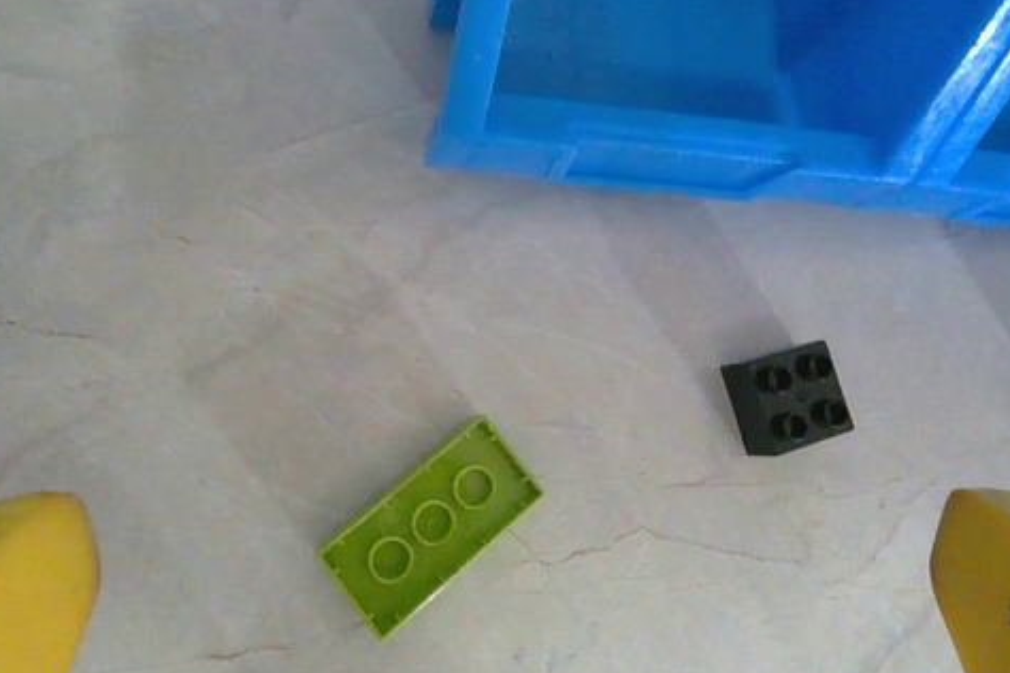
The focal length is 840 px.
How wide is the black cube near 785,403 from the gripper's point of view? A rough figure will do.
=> Close to 0.04 metres.
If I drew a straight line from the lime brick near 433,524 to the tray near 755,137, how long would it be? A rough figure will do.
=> ~0.15 metres
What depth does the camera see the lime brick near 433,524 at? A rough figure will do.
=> Its depth is about 0.25 metres.
